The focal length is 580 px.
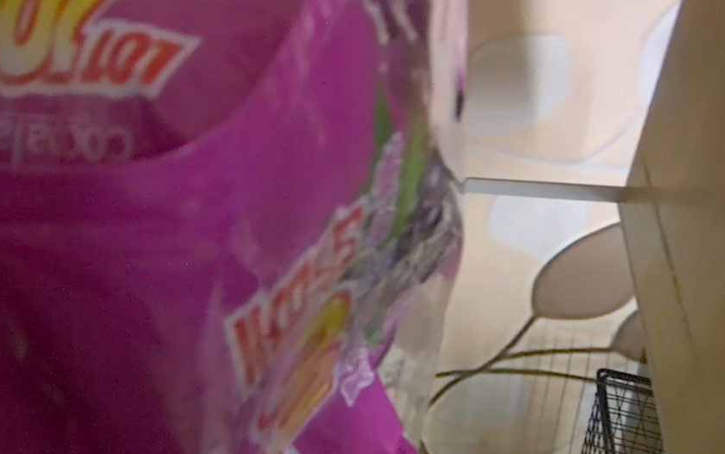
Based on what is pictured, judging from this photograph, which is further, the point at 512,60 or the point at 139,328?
the point at 512,60

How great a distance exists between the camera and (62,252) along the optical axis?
2.04 inches

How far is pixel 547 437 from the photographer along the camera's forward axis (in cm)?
56.9

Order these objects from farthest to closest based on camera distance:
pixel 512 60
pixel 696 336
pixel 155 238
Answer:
pixel 512 60, pixel 696 336, pixel 155 238

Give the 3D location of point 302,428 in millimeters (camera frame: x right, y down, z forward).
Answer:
(-13, 38, 122)

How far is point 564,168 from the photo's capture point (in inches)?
17.65

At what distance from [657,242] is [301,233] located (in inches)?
10.97

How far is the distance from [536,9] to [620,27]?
4.8 centimetres

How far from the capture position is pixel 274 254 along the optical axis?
0.212ft

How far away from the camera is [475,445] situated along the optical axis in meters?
0.589

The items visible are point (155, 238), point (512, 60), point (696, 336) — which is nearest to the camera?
point (155, 238)

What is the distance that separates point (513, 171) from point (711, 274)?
208 mm

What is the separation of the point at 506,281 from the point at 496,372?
0.087m

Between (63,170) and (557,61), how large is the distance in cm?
40.5

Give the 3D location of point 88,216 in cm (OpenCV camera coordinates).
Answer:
(-2.6, -0.1, 5.1)

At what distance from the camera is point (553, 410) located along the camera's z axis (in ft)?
1.812

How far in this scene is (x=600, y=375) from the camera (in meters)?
0.489

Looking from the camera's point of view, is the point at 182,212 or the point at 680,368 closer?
the point at 182,212

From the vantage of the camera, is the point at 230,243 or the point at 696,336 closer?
the point at 230,243

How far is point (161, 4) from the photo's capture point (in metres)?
0.065

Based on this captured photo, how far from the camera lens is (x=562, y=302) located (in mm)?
500

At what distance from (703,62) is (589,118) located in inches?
6.51

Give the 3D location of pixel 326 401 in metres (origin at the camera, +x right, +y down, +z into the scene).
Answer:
(-0.009, 0.034, 0.129)
